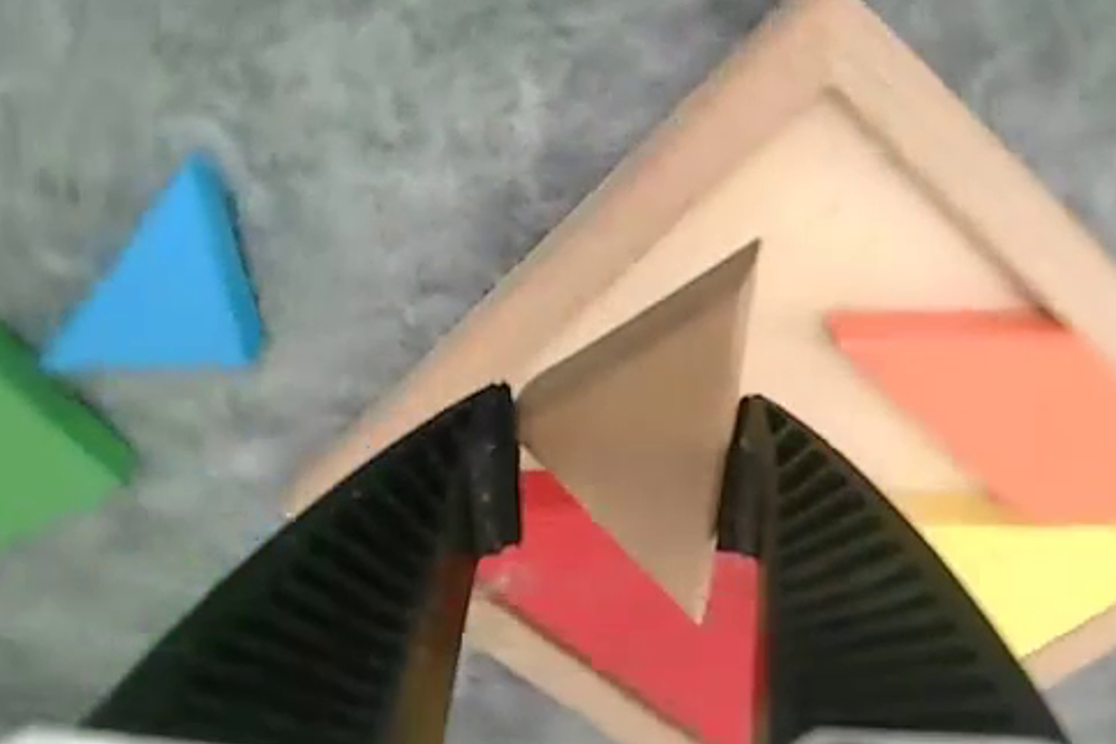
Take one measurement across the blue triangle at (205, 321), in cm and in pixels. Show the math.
Real size ≈ 2.4 cm
Edges: (119, 257), (256, 359)
Size in the image = √((256 − 119)² + (359 − 257)²) = 171 px
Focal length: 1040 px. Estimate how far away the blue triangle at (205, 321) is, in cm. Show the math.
Distance = focal length × real size ÷ size in the image = 1040 × 2.4 ÷ 171 = 14.6 cm
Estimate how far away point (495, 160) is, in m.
0.151
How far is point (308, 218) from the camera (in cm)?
15.6
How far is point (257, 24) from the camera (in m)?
0.142
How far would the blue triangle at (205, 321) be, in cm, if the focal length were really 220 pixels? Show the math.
Distance = focal length × real size ÷ size in the image = 220 × 2.4 ÷ 171 = 3.1 cm
